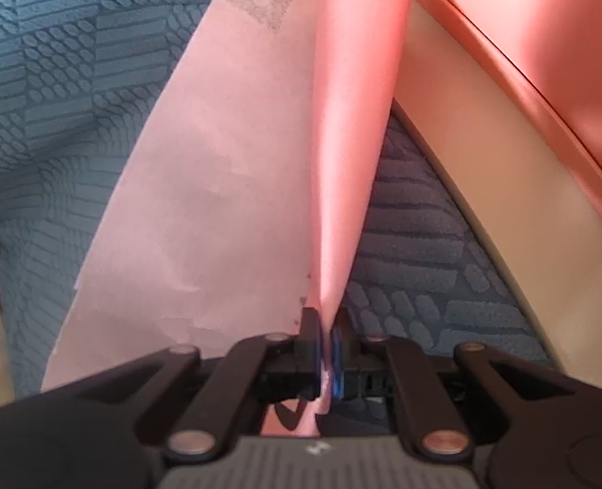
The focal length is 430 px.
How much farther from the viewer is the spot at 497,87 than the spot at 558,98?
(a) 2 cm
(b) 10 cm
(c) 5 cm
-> (c) 5 cm
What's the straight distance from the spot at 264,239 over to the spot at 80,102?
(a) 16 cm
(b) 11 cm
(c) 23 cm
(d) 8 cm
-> (c) 23 cm
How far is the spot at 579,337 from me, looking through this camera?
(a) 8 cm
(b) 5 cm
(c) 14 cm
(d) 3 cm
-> (c) 14 cm
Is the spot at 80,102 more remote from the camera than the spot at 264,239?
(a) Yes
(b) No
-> (a) Yes
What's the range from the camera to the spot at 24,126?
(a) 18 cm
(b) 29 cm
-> (b) 29 cm
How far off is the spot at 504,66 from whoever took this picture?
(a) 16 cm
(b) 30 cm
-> (a) 16 cm
